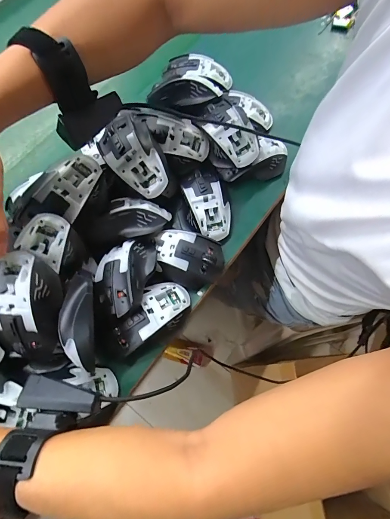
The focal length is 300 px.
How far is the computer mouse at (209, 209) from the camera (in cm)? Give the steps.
Endpoints: (198, 169), (217, 241)
Actual span ~ 10.6 cm
Span in the image = sqrt((217 - 198)**2 + (241 - 169)**2) = 74 px
Distance from the camera = focal length * actual span / span in the image = 300 * 10.6 / 74 = 43.0 cm
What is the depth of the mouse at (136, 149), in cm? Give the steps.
Endpoints: (121, 111), (168, 196)
Actual span ~ 12.8 cm
Span in the image = sqrt((168 - 121)**2 + (196 - 111)**2) = 97 px
Distance from the camera = focal length * actual span / span in the image = 300 * 12.8 / 97 = 39.6 cm
